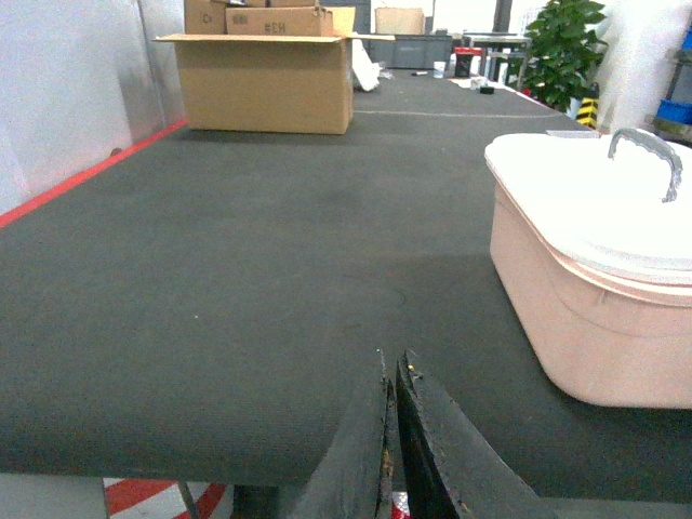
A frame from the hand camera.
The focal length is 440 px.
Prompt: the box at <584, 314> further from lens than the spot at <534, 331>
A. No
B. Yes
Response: A.

